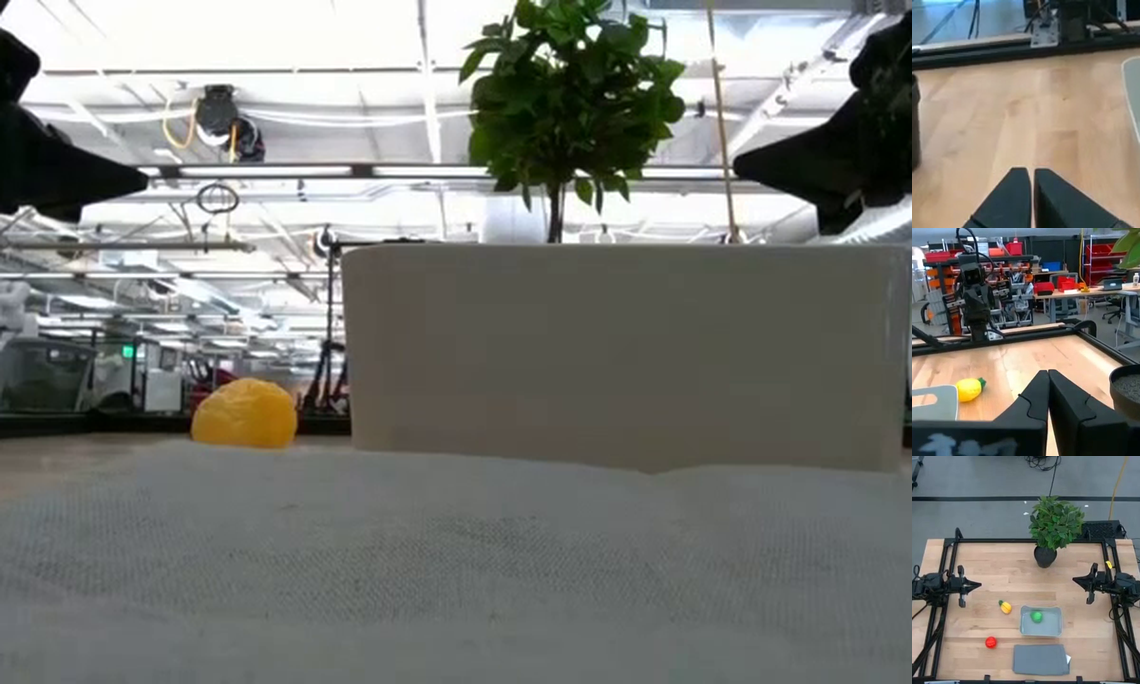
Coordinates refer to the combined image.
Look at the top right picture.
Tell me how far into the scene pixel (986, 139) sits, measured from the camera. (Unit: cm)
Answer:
In camera coordinates, pixel (986, 139) has a depth of 50.4 centimetres.
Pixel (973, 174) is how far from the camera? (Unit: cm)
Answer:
The distance between the lens and pixel (973, 174) is 43.4 centimetres.
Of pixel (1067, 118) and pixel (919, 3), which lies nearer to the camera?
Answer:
Of pixel (1067, 118) and pixel (919, 3), the one in front from the camera's view is pixel (1067, 118).
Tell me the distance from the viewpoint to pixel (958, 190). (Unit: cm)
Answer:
Pixel (958, 190) lies at roughly 41.1 centimetres from the camera.
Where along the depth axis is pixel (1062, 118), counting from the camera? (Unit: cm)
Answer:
The z-distance from the camera to pixel (1062, 118) is 52.7 centimetres.
